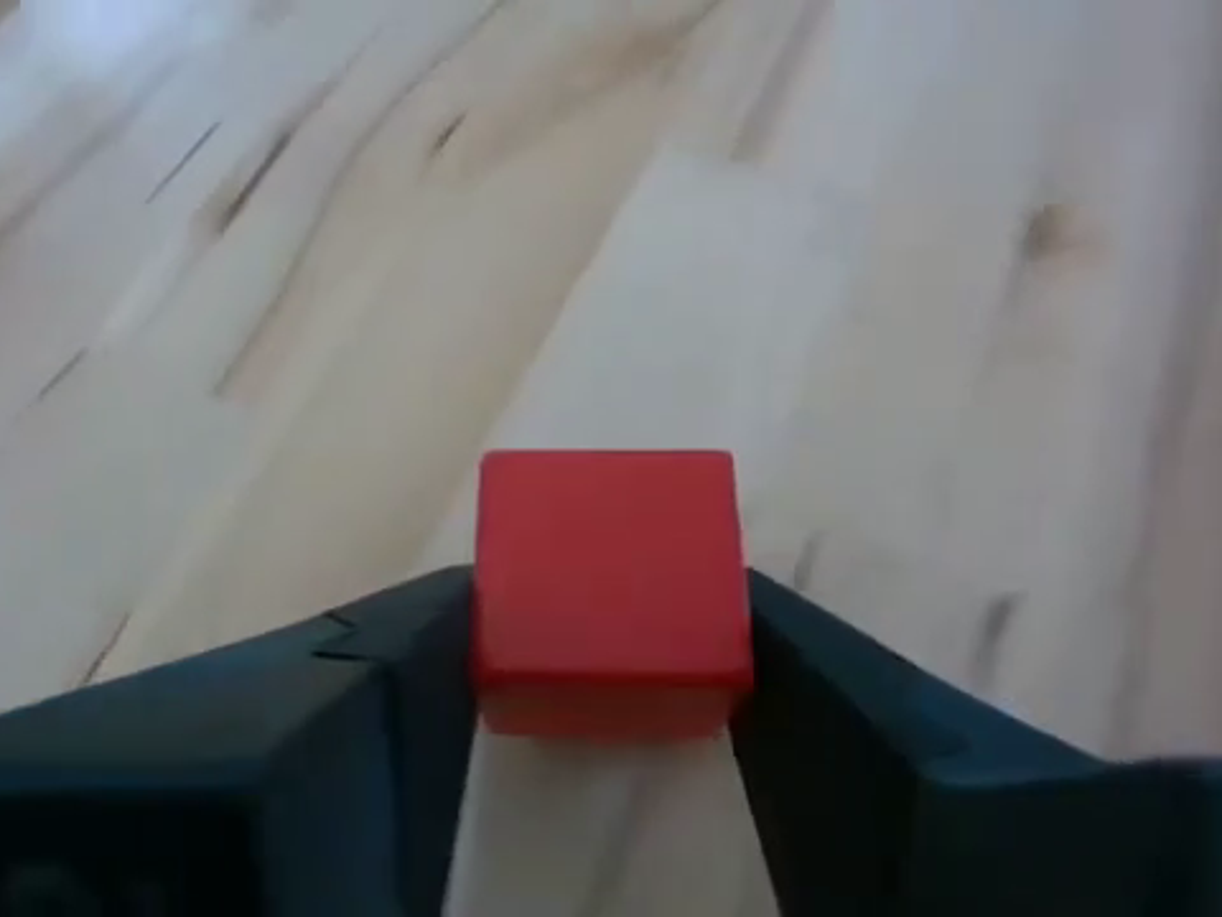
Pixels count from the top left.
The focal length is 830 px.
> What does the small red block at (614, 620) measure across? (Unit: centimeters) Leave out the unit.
3.1
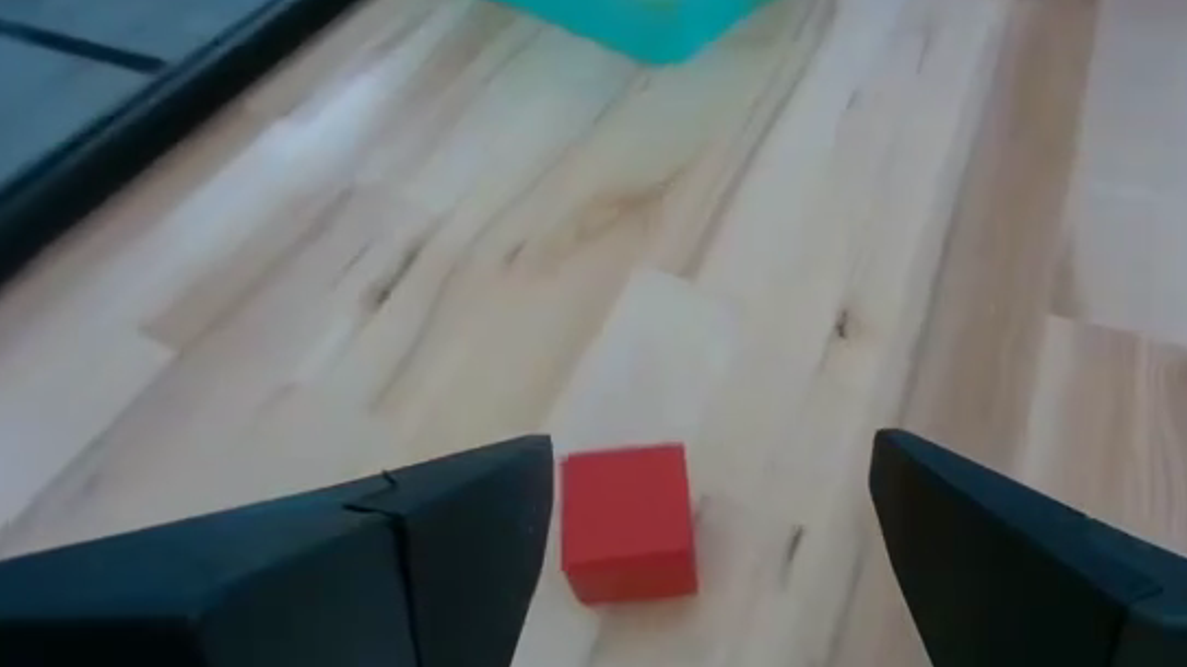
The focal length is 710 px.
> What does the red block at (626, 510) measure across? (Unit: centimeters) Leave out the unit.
3.0
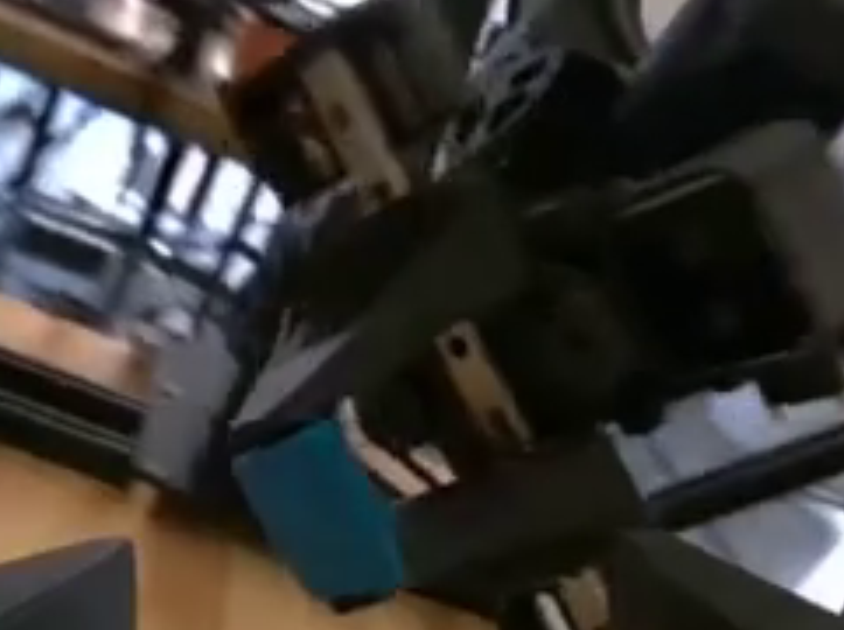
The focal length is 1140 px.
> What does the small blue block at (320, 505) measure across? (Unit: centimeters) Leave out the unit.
2.2
